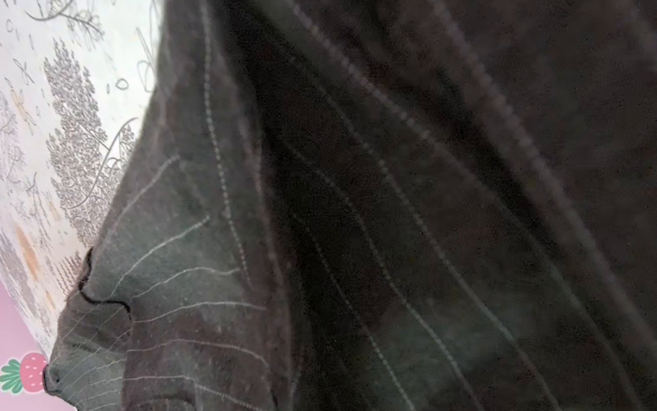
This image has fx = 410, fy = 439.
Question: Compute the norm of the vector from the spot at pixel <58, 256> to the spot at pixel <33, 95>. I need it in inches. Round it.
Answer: 6 inches

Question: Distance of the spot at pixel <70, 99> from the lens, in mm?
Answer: 165 millimeters

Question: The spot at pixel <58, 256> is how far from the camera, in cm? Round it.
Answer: 29 centimeters

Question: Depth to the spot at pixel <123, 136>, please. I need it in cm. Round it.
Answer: 14 centimeters

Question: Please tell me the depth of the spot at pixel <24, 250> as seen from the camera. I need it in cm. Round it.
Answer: 38 centimeters

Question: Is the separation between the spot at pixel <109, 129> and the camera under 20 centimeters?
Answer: yes

